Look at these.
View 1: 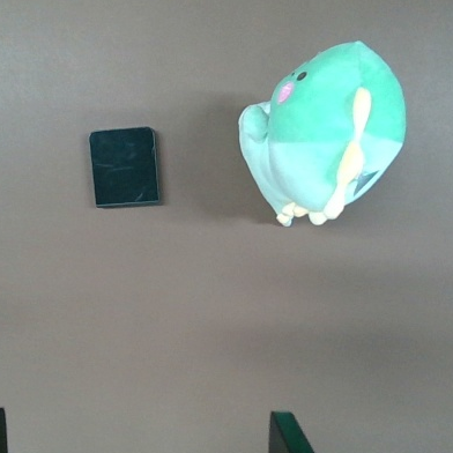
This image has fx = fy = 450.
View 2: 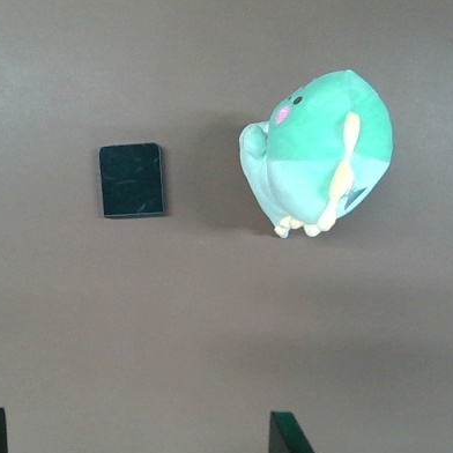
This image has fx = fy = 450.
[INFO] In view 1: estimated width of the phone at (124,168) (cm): 7.6
